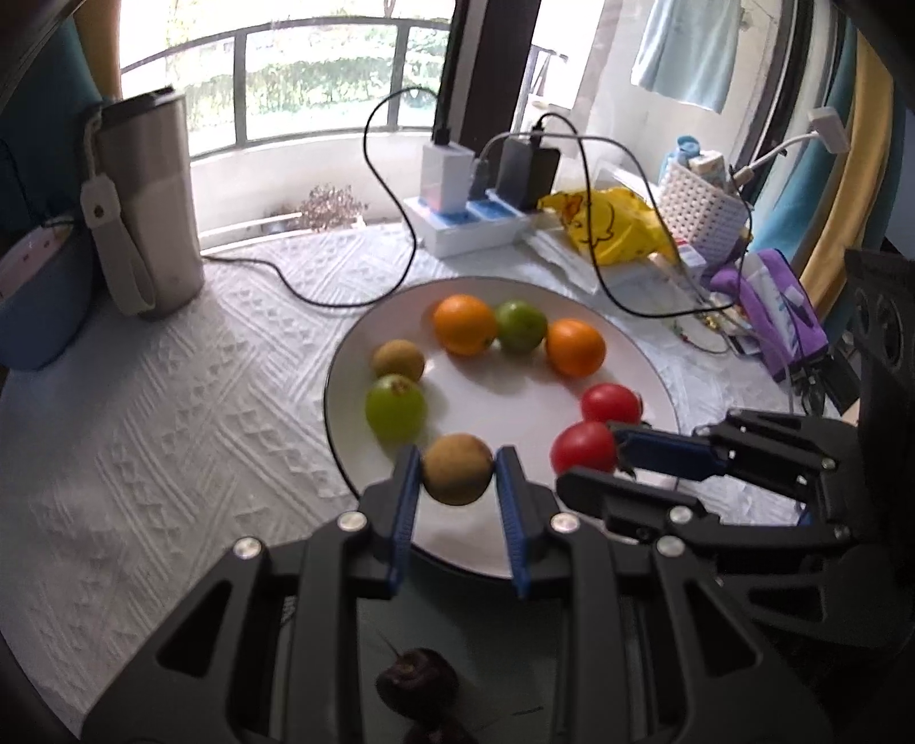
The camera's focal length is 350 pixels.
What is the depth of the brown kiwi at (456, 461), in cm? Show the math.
Actual size ≈ 2.5 cm
Opposite edges: (455, 434), (460, 506)
Size in pixels = sqrt((460 - 455)^2 + (506 - 434)^2) = 72 px
Depth = focal length * actual size / size in pixels = 350 * 2.5 / 72 = 12.2 cm
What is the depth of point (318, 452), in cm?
15.7
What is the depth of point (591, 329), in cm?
18.8
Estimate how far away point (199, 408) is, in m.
0.156
